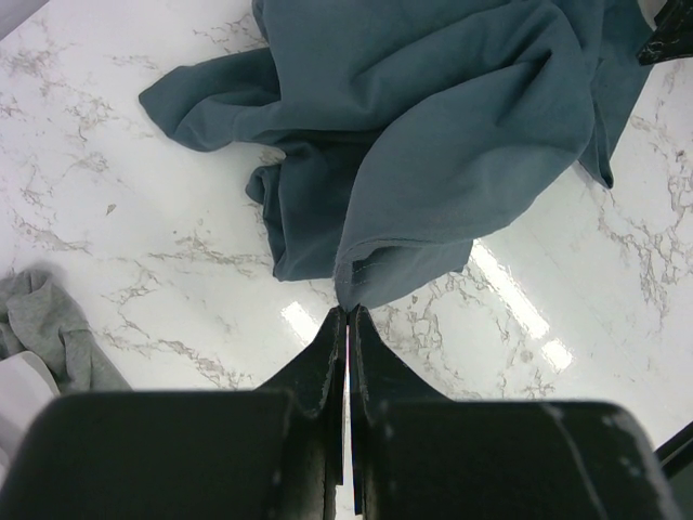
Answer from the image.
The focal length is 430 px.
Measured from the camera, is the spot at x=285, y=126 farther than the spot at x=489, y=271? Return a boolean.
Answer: false
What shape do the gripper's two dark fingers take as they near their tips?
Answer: They taper to narrow points.
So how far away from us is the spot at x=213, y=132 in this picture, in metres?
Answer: 0.357 m
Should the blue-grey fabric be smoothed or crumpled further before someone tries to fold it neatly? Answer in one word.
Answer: Smoothed
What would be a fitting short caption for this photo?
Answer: Robot gripper pinching a crumpled cloth
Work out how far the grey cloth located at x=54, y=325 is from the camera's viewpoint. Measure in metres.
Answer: 0.363 m
